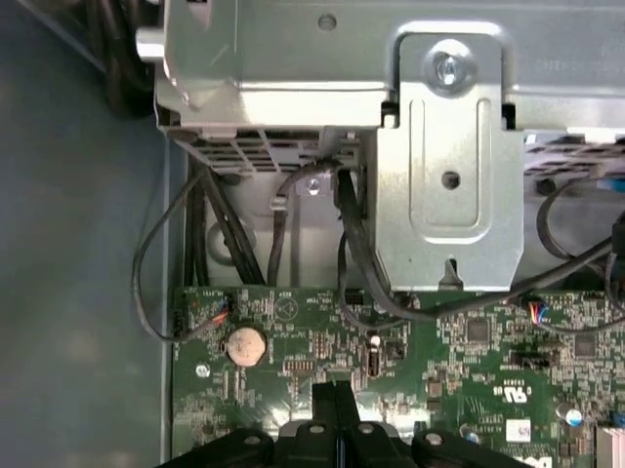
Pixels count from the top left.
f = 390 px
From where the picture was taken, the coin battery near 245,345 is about 20.0 centimetres away.
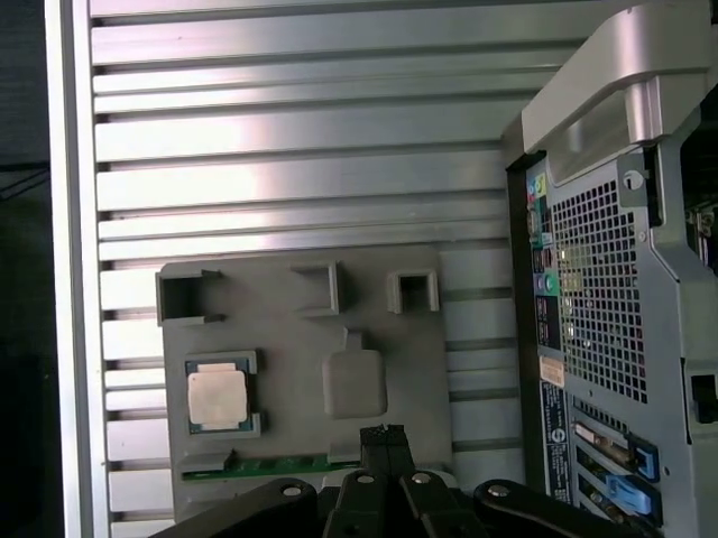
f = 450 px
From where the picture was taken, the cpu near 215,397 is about 32.9 centimetres away.
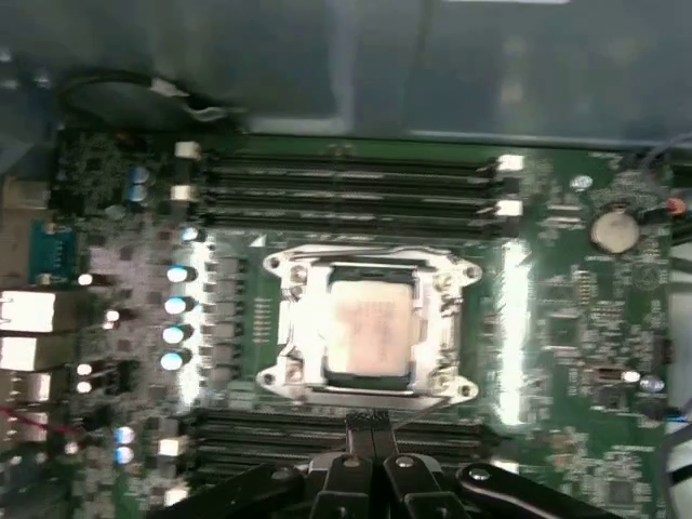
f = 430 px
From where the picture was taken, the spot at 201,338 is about 20.7 centimetres away.
